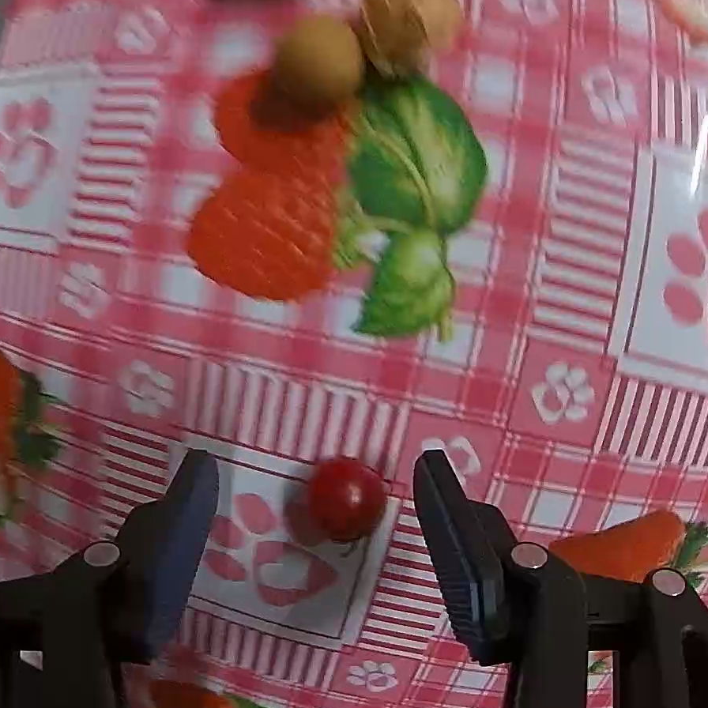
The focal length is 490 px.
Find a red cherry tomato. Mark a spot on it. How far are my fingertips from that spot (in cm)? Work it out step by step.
Where the fingertips would meet: at (316, 469), depth ≈ 12.9 cm
Red cherry tomato: at (345, 489), depth ≈ 13.7 cm
Forward = object depth - fingertip depth = 13.7 - 12.9 = 0.8 cm
Right of the fingertips ≈ 0.9 cm
Down from the fingertips ≈ 0.8 cm
Straight-line distance = sqrt(forward^2 + right^2 + down^2) = sqrt(0.8^2 + 0.9^2 + 0.8^2) = 1.4 cm
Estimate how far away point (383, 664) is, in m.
0.15
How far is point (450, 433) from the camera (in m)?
0.14
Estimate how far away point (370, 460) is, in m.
0.14
